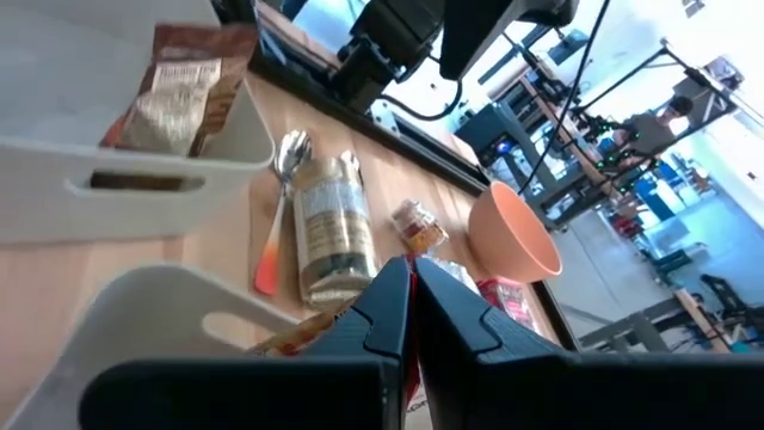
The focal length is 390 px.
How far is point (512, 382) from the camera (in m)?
0.049
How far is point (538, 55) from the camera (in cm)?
374.1
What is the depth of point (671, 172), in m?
3.957
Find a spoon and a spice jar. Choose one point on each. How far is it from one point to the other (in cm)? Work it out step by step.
Spoon: pixel (295, 149), depth ≈ 35.2 cm
Spice jar: pixel (332, 225), depth ≈ 27.6 cm
Gap in the image plane ≈ 7.8 cm
Depth gap = 35.2 - 27.6 = 7.6 cm
Straight-line distance = √(gap in the image plane² + depth gap²) = √(7.8² + 7.6²) = 10.9 cm
